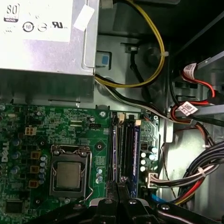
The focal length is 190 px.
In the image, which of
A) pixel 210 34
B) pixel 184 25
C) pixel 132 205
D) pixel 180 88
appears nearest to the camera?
pixel 132 205

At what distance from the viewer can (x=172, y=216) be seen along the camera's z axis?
92mm

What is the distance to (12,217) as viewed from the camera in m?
0.232

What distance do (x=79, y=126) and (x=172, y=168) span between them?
0.147 m

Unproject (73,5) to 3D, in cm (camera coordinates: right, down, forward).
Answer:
(-2.3, -6.4, 11.3)

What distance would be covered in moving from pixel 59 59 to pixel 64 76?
1.1cm

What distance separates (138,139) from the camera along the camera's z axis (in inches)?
9.39

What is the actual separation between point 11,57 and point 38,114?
0.138 metres

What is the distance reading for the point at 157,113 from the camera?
252 mm

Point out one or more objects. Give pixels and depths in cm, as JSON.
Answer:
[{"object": "power supply", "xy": [16, 26], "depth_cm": 10.9}]

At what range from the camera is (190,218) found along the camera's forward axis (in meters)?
0.088

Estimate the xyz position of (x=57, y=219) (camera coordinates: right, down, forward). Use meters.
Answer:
(-0.026, 0.050, 0.085)

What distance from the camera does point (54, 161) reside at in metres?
0.237

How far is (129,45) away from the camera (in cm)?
27.4

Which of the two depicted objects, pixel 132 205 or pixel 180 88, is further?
pixel 180 88

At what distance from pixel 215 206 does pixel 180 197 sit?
11.8 centimetres

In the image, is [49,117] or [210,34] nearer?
[210,34]

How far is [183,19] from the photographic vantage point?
0.216 m
